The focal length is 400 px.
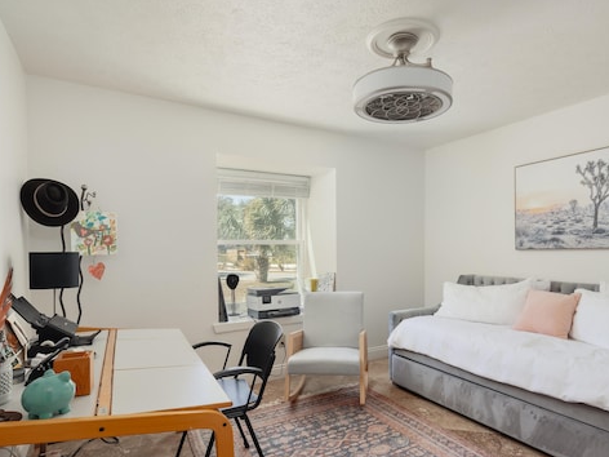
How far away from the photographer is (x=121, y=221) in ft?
10.8

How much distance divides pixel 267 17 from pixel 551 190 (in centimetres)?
279

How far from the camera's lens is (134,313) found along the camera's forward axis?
10.8ft

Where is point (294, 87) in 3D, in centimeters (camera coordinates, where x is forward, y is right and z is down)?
(308, -6, -107)

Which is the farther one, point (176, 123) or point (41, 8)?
point (176, 123)

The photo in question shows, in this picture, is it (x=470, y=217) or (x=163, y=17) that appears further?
(x=470, y=217)

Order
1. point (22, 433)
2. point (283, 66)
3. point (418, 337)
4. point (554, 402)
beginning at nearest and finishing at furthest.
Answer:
point (22, 433)
point (554, 402)
point (283, 66)
point (418, 337)

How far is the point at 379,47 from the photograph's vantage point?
2402mm

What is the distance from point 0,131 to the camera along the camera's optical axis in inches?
91.8

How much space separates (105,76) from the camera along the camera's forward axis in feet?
10.0

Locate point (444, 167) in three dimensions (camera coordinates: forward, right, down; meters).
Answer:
(4.55, 1.66, -0.72)

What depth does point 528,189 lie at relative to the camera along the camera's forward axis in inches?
140

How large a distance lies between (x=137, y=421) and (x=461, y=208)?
387 cm

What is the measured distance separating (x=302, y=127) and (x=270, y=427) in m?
2.77

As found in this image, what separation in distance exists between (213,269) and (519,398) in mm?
2625

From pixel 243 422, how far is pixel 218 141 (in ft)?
7.77

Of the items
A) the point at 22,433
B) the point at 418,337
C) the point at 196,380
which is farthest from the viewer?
the point at 418,337

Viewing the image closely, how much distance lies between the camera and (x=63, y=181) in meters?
3.15

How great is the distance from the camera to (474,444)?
95.5 inches

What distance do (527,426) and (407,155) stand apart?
10.5 ft

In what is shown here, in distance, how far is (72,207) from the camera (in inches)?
117

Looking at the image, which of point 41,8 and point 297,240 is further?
point 297,240

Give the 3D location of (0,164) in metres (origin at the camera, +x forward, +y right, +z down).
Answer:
(2.33, -1.61, -0.33)
